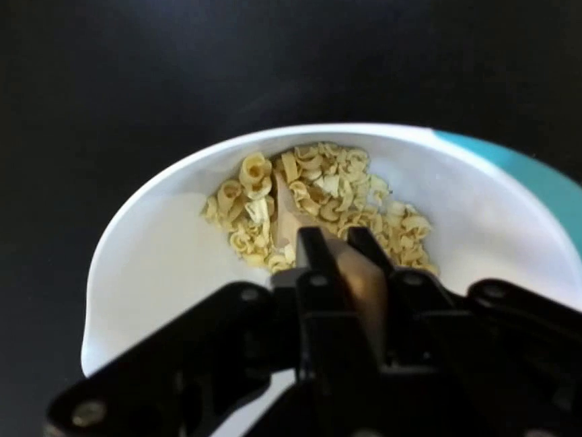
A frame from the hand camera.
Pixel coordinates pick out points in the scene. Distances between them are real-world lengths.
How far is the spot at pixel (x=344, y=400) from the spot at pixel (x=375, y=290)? Looks like 5.7 centimeters.
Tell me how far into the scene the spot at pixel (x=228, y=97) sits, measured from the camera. Approximately 39.4 centimeters.
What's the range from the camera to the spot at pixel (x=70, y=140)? I'd estimate 43.0 centimeters.
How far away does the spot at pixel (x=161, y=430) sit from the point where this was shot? Looks like 8.5 centimeters.
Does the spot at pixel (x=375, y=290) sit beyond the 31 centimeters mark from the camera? nope
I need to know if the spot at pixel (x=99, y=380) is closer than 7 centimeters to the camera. nope
